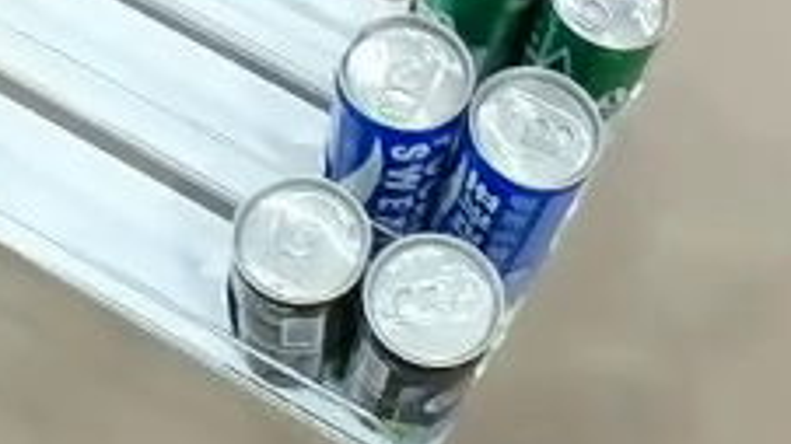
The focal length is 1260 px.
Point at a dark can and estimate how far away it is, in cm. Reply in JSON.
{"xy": [435, 305], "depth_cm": 45.7}
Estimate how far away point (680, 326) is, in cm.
59.2
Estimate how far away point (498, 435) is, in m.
0.573
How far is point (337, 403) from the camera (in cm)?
55.6
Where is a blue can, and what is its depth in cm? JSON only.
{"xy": [404, 71], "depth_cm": 46.5}
